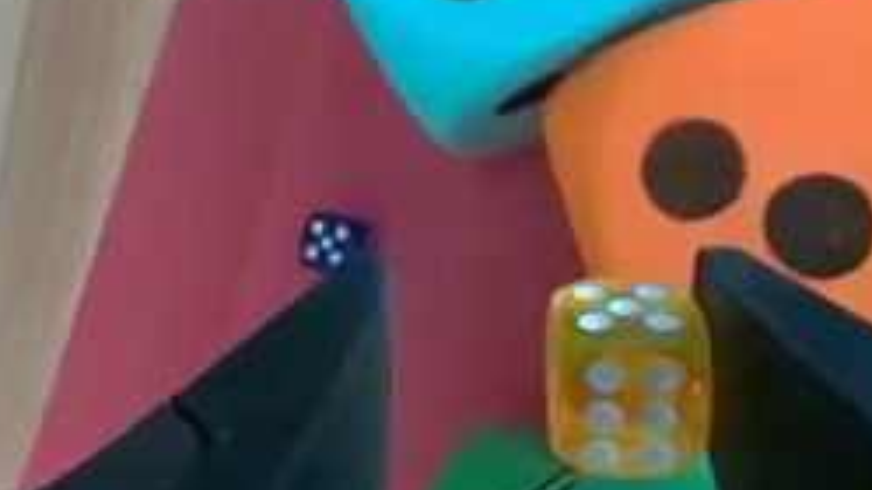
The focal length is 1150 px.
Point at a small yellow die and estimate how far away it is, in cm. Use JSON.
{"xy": [628, 372], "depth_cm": 9.7}
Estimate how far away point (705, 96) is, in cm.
19.1
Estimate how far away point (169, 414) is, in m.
0.073
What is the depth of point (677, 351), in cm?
9.7
